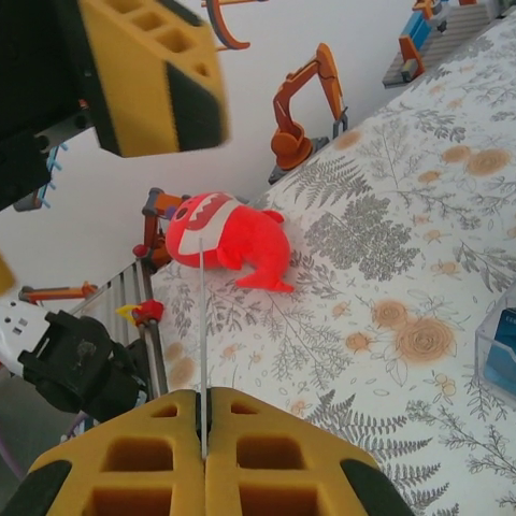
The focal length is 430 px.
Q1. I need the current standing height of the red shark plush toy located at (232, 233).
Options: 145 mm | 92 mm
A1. 92 mm

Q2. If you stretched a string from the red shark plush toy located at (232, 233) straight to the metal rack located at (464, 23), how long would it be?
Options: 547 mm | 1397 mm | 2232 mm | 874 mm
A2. 547 mm

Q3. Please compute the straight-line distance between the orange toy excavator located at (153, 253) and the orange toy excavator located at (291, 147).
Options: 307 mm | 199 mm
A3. 307 mm

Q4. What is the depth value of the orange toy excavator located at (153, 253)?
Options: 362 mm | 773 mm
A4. 773 mm

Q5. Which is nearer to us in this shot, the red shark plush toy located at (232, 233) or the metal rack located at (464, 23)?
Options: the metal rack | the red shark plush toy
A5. the red shark plush toy

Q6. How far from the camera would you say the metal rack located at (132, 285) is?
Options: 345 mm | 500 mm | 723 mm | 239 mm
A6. 723 mm

